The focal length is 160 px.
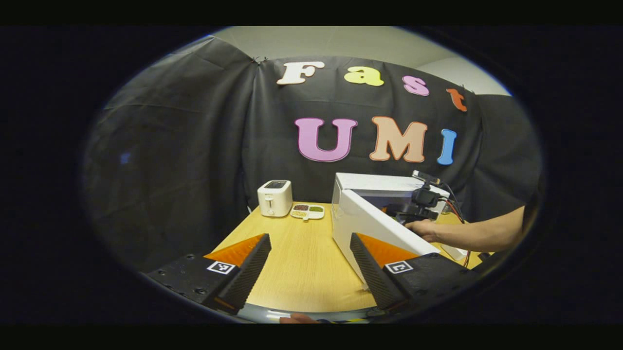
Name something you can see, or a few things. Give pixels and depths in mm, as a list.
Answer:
- small divided dish (307, 211): 772 mm

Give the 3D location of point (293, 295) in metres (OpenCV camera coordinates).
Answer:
(-0.043, 0.330, 0.279)

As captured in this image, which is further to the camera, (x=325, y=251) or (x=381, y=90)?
(x=381, y=90)

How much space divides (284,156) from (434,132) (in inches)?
36.12

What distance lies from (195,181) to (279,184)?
0.416 m

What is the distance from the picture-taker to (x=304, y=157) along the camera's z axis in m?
0.799

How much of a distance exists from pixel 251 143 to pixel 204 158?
288 mm

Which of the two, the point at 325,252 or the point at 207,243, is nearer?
the point at 325,252

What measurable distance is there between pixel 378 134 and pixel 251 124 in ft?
2.223

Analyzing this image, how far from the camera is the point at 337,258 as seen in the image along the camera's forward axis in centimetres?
43.6

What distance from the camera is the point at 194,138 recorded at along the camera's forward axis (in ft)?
1.679

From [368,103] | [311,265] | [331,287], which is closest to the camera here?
[331,287]

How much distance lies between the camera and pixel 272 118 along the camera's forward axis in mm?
749

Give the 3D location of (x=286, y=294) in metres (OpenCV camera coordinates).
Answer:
(-0.059, 0.330, 0.279)

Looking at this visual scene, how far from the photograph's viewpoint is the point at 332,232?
1.957 ft

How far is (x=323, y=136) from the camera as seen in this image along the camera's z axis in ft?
2.488

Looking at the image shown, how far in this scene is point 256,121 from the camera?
2.480 feet

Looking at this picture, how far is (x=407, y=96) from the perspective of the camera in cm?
63.8
